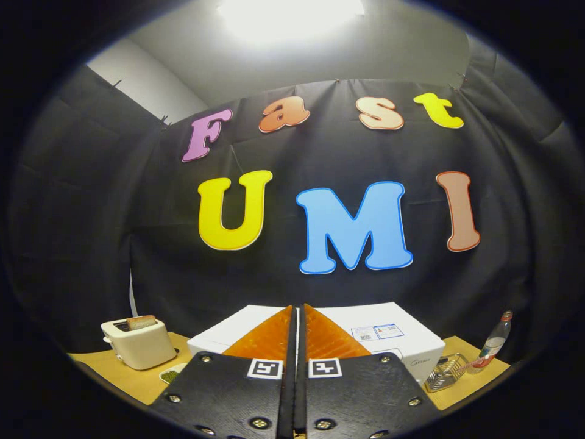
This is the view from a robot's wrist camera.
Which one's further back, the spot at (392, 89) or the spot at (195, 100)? The spot at (195, 100).
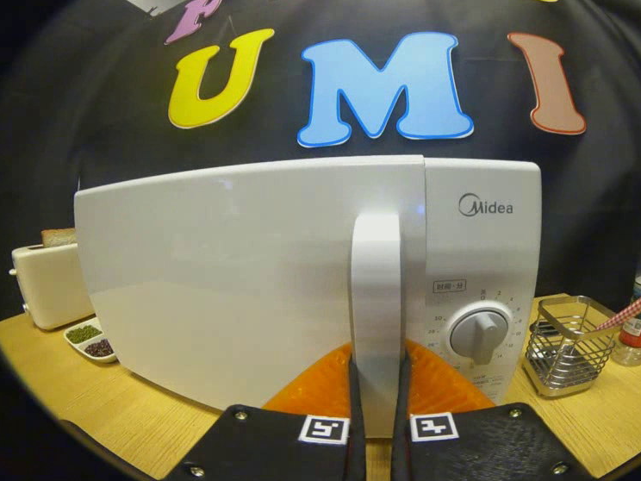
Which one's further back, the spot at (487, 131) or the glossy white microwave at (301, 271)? The spot at (487, 131).
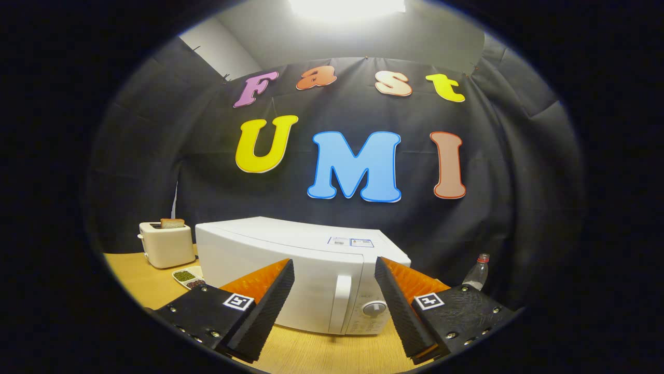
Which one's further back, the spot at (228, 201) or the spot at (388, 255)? The spot at (228, 201).
